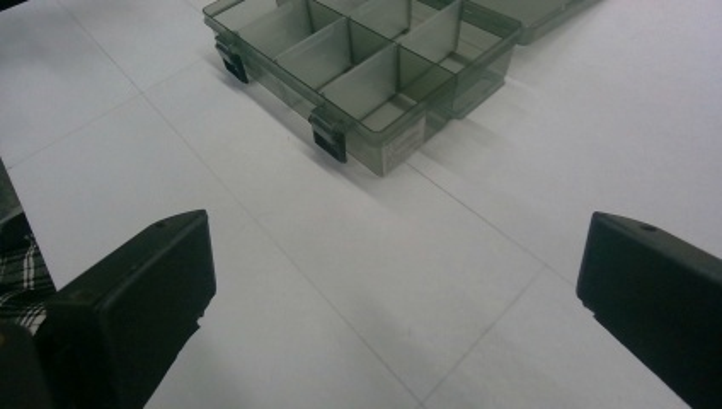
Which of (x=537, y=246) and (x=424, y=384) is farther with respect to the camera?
(x=537, y=246)

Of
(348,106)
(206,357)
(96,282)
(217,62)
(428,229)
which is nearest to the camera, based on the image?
(96,282)

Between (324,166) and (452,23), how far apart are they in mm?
136

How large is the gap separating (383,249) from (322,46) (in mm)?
148

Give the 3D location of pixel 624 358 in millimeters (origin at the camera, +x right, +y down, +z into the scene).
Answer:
(117, 69, 163)

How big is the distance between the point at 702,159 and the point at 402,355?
20.8 centimetres

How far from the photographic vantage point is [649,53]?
10.49 inches

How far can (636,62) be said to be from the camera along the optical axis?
264 mm

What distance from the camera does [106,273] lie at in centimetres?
6.2

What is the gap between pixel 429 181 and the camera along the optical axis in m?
0.224

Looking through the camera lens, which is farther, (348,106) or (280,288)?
(348,106)

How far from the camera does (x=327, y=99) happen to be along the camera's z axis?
209 millimetres

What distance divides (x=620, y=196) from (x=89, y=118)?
37.2cm

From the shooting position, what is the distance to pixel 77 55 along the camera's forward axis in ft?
1.106

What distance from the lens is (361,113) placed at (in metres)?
0.250

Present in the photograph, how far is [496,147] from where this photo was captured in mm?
233

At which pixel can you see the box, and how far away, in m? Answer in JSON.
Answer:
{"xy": [366, 65], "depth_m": 0.225}

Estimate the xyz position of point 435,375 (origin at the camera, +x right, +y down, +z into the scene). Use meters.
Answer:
(0.034, 0.078, 0.167)
